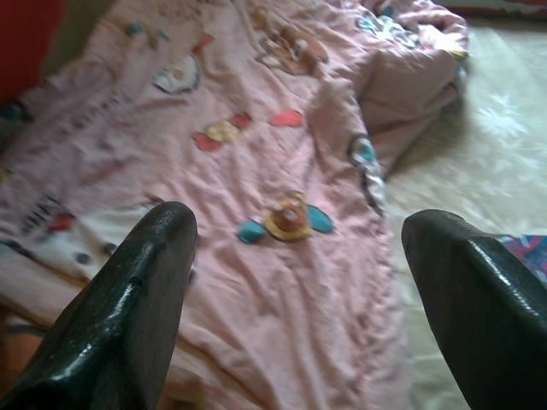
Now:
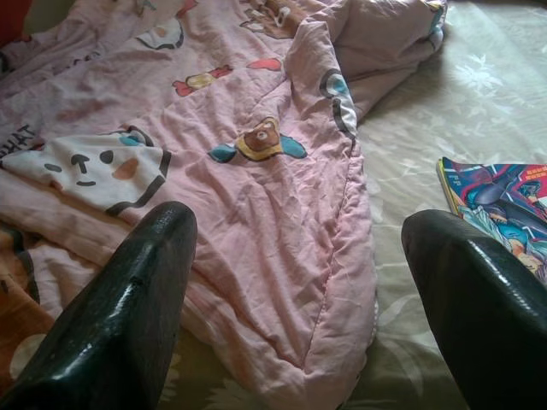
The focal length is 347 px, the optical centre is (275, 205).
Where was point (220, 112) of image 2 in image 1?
[244, 178]
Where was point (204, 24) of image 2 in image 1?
[221, 63]
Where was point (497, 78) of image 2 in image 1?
[521, 124]
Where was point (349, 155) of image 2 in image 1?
[377, 233]
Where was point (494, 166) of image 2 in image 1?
[525, 237]
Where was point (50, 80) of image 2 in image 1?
[72, 140]
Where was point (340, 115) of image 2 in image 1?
[367, 186]
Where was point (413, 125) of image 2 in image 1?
[438, 185]
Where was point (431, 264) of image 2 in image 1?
on the gripper
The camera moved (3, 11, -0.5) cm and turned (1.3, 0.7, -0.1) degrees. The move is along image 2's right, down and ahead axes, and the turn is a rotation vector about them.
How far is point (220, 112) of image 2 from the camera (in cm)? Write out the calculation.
Same point in image 1: (244, 178)
Lens distortion: small
With the camera's turn undone = (244, 178) rotated by (-1.3, -0.7, 0.1) degrees = (240, 186)
Disparity in y = 186 − 112 = 74 px
Pixels from centre = 186 − 205 = -19 px
Depth = (focal length × move down − pixels from centre × move ahead) ÷ disparity = (347 × 11 − (-19) × (-0.5)) ÷ 74 = (3817 − 9.5) ÷ 74 = 3807.5 ÷ 74 = 51.5 cm
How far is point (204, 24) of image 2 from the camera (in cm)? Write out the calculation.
Same point in image 1: (221, 63)
Lens distortion: small
With the camera's turn undone = (221, 63) rotated by (-1.3, -0.7, 0.1) degrees = (217, 72)
Disparity in y = 72 − 24 = 48 px
Pixels from centre = 72 − 205 = -133 px
Depth = (focal length × move down − pixels from centre × move ahead) ÷ disparity = (347 × 11 − (-133) × (-0.5)) ÷ 48 = (3817 − 66.5) ÷ 48 = 3750.5 ÷ 48 = 78.1 cm
